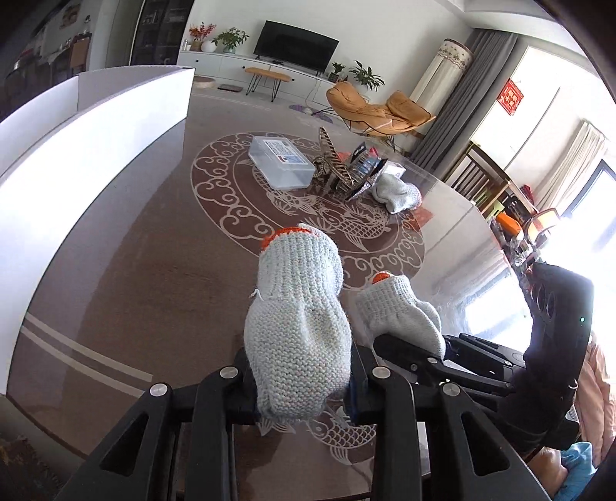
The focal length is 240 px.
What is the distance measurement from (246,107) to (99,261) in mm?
455

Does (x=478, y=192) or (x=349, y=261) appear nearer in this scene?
(x=349, y=261)

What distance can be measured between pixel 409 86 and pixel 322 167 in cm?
288.3

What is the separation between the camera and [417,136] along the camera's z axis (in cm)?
219.6

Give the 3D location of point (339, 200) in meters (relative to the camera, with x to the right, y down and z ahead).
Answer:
(0.051, -0.090, 0.313)

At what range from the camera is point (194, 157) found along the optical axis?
0.265 metres

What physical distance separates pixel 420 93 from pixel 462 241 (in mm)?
2584

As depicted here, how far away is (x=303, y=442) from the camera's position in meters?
0.132

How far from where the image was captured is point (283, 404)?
6.9 cm

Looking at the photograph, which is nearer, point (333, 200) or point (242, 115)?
point (333, 200)

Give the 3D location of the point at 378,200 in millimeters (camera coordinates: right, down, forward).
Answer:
(119, -103, 344)

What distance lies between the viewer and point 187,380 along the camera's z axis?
13.1 centimetres

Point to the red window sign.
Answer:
(509, 97)

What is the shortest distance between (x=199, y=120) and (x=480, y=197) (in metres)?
2.280

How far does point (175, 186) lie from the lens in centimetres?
22.4

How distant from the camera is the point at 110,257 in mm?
153

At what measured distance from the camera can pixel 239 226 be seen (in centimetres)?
22.3

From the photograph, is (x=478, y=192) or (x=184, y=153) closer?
(x=184, y=153)
